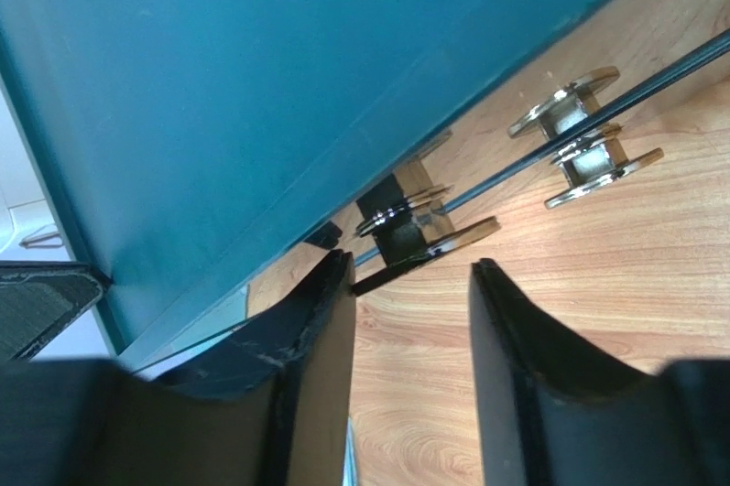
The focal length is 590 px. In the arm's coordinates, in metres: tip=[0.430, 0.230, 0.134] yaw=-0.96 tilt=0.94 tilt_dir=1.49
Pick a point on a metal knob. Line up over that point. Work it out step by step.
Metal knob: pixel (407, 224)
Going straight down, the gripper lands at: (644, 170)
Offset right in the image: about 0.011 m, ignoring height (the point only appears left of the landing spot because of the viewpoint)
Offset up in the image: about 0.018 m, ignoring height (the point only appears below the landing spot because of the viewpoint)
Image right, in the arm's axes = (cos(yaw), sin(yaw)) = (cos(-0.96), sin(-0.96)) = (0.574, -0.819)
Image up, in the arm's axes = (-sin(yaw), cos(yaw)) = (0.819, 0.574)
Move = offset right * image right + offset up * image up = 0.011 * (0.574, -0.819) + 0.018 * (0.819, 0.574) = (0.021, 0.001) m
New position = tip + move = (0.430, 0.230) + (0.021, 0.001) = (0.451, 0.231) m
Distance to move = sqrt(0.021^2 + 0.001^2) = 0.021 m
Lined up already (within 0.02 m)? 0.021 >= 0.02, so no
